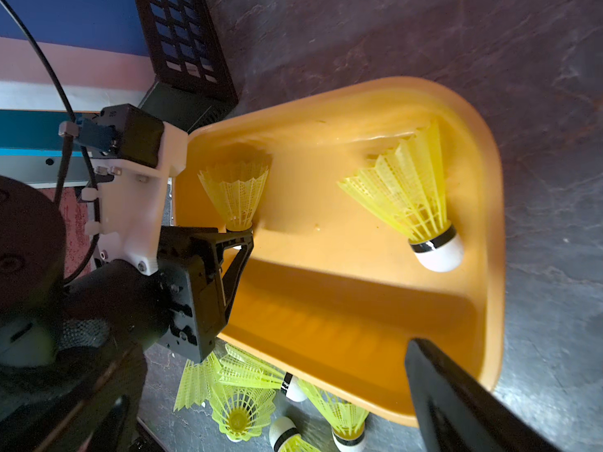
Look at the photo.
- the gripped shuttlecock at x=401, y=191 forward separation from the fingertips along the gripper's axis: 0.073 m
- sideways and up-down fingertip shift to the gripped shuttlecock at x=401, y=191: 0.067 m right and 0.026 m up
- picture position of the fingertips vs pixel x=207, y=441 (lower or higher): Higher
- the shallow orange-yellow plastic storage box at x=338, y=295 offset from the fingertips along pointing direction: 0.110 m
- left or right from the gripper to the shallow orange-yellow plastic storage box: Right
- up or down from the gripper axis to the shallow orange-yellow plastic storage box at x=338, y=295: Down
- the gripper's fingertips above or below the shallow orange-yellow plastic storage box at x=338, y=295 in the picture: Below
